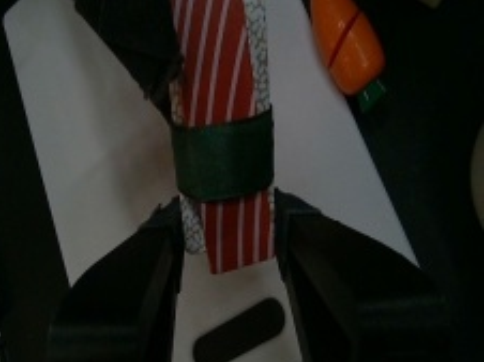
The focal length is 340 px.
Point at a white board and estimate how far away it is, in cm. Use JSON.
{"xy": [95, 153], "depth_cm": 34.4}
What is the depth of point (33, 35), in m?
0.386
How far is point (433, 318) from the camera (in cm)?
7.1
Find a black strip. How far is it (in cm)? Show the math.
Pixel: (234, 341)
Endpoints: (193, 359), (284, 310)
Apparent size = √((284 − 193)² + (359 − 310)²) = 103 px
Actual size ≈ 8.7 cm
Depth = focal length × actual size ÷ apparent size = 340 × 8.7 ÷ 103 = 28.7 cm
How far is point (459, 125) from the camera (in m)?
0.250
